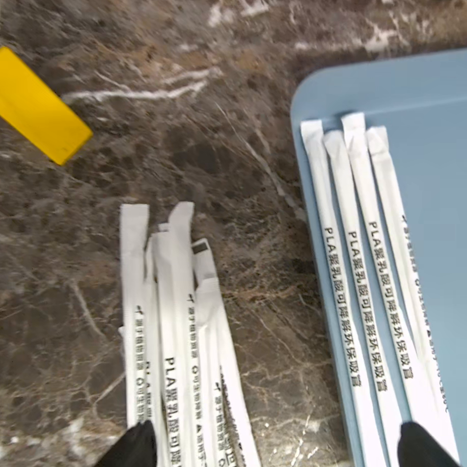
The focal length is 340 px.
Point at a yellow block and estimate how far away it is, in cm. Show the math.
Location: (3, 81)
Edges: (11, 124), (48, 87)
Span in the image = √((48 − 11)² + (124 − 87)²) = 52 px
Real span ≈ 2.9 cm
Depth = focal length × real span ÷ span in the image = 340 × 2.9 ÷ 52 = 19.0 cm
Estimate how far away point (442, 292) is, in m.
0.217
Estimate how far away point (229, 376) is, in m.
0.198
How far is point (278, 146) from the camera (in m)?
0.228
